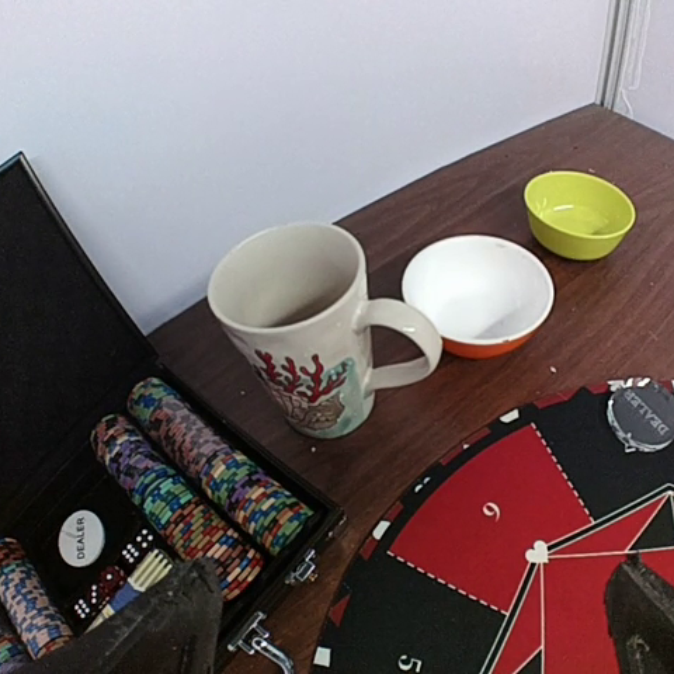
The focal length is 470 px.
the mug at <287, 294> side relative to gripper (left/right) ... Left.
